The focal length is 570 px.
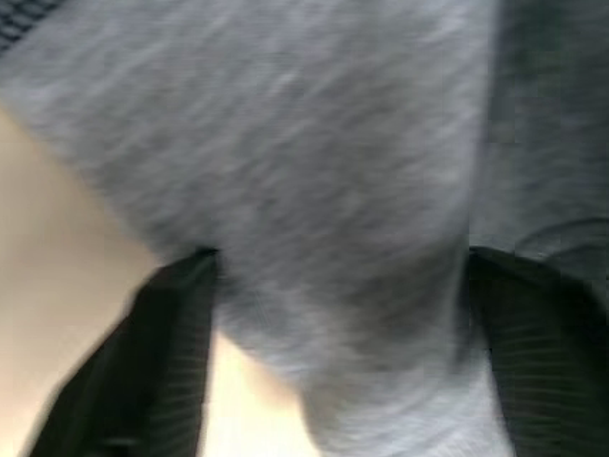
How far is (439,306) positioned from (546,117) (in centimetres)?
3.2

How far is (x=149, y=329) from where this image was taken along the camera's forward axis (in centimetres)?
7.0

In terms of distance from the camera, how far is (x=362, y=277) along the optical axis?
86 millimetres

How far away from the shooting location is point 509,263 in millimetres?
79

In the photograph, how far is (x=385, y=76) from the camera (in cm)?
6.9

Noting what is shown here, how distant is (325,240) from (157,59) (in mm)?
34

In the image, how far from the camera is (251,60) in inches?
2.69

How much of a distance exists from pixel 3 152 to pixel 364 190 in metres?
0.050

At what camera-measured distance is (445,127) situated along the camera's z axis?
7.2 cm

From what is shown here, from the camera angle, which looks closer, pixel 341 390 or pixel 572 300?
pixel 572 300

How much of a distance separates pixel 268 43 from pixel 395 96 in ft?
0.056

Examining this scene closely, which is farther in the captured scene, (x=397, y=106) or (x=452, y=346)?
(x=452, y=346)

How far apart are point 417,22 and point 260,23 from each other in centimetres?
1.8

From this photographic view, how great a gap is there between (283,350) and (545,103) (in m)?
0.057

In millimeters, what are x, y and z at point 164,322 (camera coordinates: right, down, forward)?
(-17, 12, 70)

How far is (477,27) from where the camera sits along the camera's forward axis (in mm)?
67

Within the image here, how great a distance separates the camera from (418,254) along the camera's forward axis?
0.084 m

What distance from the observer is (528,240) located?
9.6cm

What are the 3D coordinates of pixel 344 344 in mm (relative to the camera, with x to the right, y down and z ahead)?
(7, 19, 95)

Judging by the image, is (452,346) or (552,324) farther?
(452,346)

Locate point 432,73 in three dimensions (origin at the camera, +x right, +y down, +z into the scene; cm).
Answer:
(1.6, -1.9, 6.9)
